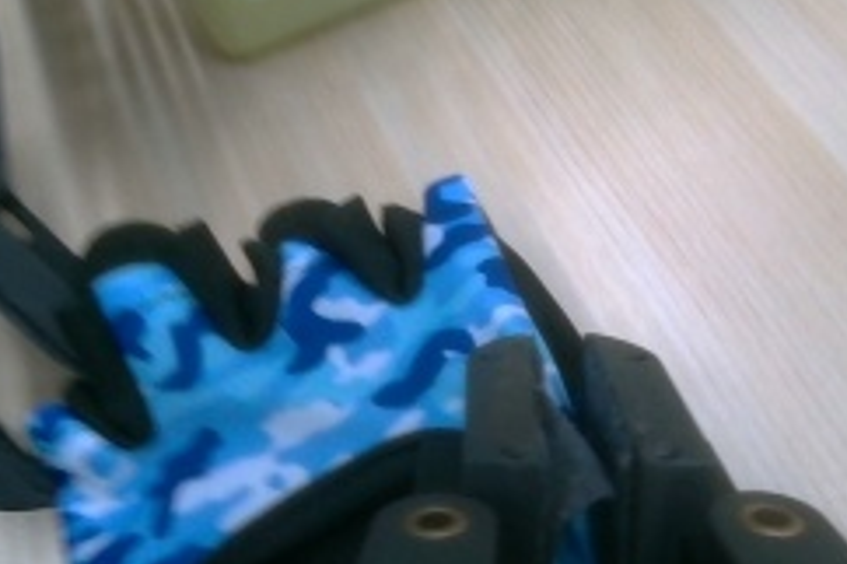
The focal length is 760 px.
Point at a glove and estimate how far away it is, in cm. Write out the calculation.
Location: (274, 401)
Endpoints: (62, 472), (491, 234)
Apparent size = √((491 − 62)² + (472 − 234)²) = 491 px
True size ≈ 7.7 cm
Depth = focal length × true size ÷ apparent size = 760 × 7.7 ÷ 491 = 11.9 cm
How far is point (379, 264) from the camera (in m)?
0.126
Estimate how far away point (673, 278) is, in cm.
15.0
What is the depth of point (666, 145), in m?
0.163
